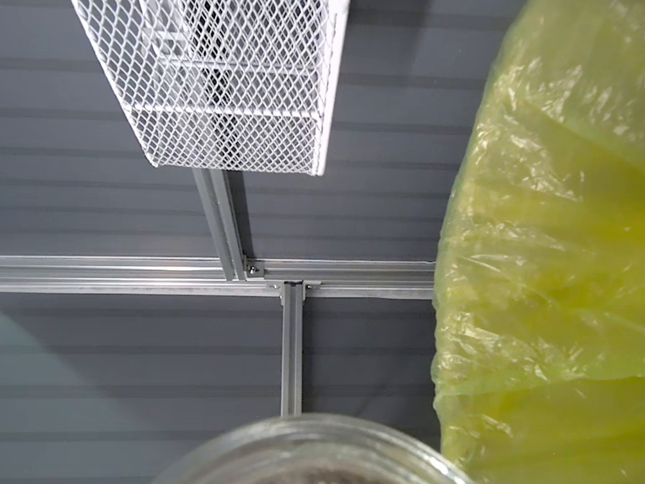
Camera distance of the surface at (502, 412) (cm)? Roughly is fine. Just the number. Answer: 20
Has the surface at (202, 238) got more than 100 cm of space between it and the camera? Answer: No
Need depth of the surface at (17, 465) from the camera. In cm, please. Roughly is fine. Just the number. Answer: 57
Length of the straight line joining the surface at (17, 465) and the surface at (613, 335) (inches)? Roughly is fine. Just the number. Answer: 28
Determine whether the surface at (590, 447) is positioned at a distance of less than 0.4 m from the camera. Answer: Yes
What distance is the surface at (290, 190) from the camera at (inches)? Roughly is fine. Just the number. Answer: 21
